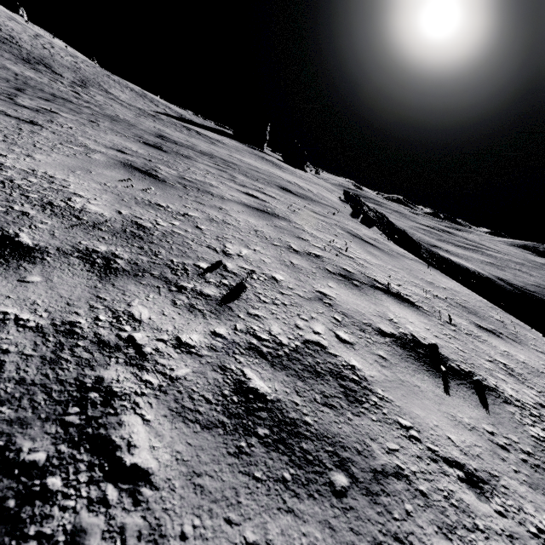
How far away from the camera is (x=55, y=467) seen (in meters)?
0.59

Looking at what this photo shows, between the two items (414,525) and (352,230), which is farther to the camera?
(352,230)

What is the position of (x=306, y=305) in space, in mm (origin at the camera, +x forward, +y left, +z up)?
(1699, -215, -204)

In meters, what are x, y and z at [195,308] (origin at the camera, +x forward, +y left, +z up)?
(1.28, 0.36, -0.17)

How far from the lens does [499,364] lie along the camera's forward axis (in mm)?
2035

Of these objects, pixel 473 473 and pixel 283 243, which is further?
pixel 283 243

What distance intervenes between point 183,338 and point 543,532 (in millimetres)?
1319

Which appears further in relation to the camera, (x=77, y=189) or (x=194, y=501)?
(x=77, y=189)

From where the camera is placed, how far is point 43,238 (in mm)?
1392

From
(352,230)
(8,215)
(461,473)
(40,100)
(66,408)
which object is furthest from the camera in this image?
(40,100)

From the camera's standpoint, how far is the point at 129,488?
1.95 feet

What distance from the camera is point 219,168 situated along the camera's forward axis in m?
7.70

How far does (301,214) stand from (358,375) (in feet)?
14.6

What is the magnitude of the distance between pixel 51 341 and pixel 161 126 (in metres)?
23.2

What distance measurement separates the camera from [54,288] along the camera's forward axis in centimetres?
108

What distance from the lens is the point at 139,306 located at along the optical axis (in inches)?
45.7

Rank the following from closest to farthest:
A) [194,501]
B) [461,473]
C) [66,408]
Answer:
[194,501]
[66,408]
[461,473]

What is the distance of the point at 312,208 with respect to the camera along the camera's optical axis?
23.7 ft

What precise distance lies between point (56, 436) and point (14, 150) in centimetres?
318

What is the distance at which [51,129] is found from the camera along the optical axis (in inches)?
168

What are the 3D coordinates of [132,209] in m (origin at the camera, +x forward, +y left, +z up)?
(2.22, 1.14, 0.52)

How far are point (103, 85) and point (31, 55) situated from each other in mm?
6543

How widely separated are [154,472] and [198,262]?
4.04ft
